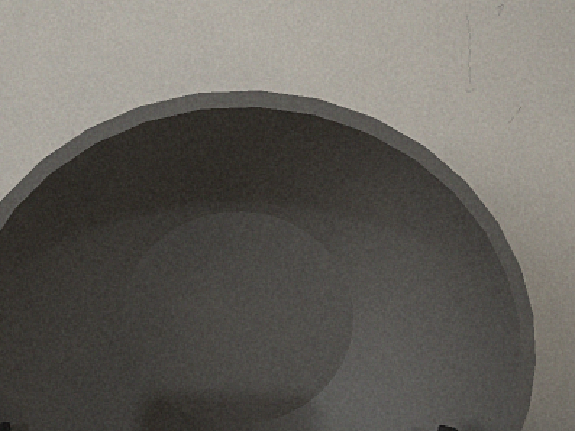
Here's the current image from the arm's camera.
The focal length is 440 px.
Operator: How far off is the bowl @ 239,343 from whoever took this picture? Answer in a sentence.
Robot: The scene depth at the bowl @ 239,343 is 13.2 cm.
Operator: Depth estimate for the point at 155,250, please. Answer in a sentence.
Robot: The range from the camera to the point at 155,250 is 12.2 cm.
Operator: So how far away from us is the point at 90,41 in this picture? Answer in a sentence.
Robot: The point at 90,41 appears at a camera distance of 11.3 cm.
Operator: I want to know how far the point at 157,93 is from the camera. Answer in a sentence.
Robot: The point at 157,93 lies at roughly 11.8 cm from the camera.
